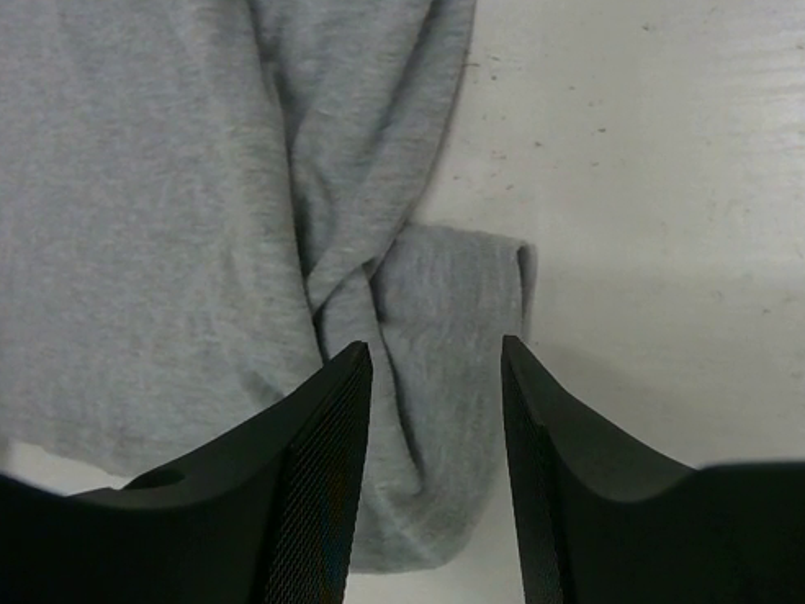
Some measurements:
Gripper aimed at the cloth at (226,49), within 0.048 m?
Nope
